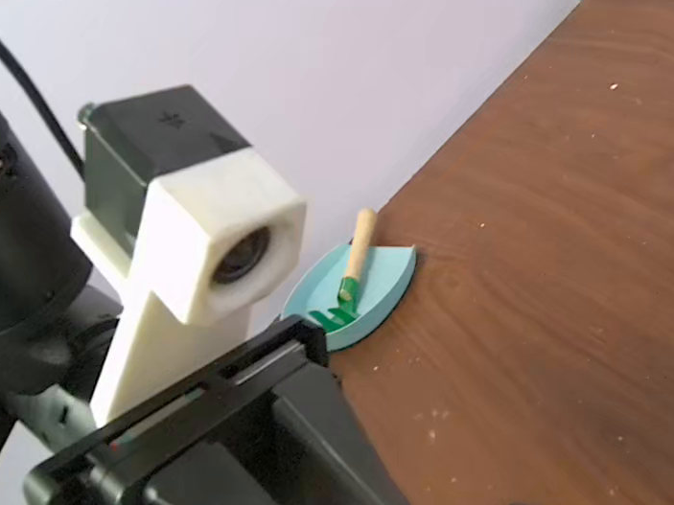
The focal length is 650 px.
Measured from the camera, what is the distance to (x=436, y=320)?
0.566 metres

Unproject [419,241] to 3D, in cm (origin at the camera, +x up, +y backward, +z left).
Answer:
(0.9, -66.5, -8.9)

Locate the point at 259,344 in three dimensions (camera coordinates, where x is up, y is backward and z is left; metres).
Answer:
(-0.030, -0.217, 0.025)

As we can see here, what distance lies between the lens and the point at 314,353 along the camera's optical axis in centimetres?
23.3

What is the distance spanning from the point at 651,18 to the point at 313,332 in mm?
610

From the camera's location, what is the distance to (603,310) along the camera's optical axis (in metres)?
0.456

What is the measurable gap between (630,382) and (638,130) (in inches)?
9.94

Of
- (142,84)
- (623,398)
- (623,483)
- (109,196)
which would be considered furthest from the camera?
(142,84)

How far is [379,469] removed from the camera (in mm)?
188

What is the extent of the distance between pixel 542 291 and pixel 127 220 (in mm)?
411

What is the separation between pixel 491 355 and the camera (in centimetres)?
49.7

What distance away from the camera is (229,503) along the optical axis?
171 mm

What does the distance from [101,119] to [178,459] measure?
86 mm

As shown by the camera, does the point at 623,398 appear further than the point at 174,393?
Yes

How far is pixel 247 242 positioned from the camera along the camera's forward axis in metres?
0.160

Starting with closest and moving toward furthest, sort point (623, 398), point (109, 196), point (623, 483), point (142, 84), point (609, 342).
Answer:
point (109, 196) → point (623, 483) → point (623, 398) → point (609, 342) → point (142, 84)

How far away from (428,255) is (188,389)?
463mm

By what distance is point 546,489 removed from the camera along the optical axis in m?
0.392

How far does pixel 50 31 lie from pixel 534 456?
534 millimetres

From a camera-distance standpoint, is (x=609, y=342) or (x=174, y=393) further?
(x=609, y=342)

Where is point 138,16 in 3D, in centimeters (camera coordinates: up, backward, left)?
(20.3, -63.7, 18.2)

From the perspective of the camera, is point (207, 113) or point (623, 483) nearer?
point (207, 113)

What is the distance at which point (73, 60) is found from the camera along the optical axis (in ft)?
2.057
